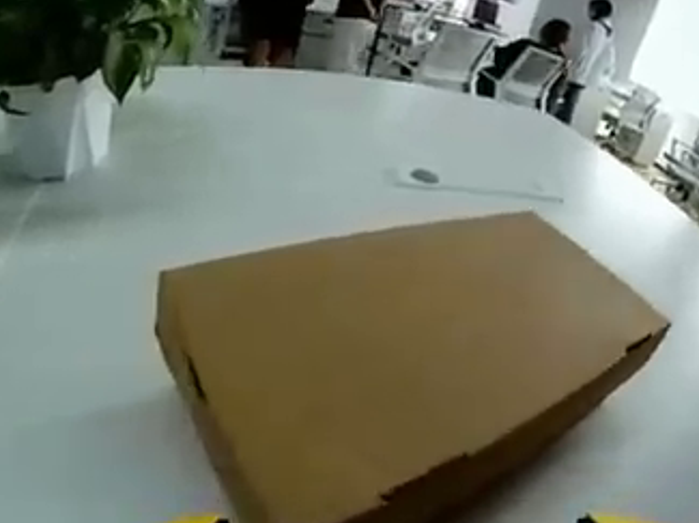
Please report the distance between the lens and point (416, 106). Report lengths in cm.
93.2 centimeters
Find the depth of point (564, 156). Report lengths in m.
0.894 meters
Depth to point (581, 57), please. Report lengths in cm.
312.0 centimeters
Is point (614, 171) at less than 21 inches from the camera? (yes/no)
no
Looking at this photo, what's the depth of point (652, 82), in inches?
171.9 inches
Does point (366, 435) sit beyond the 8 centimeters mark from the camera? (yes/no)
yes
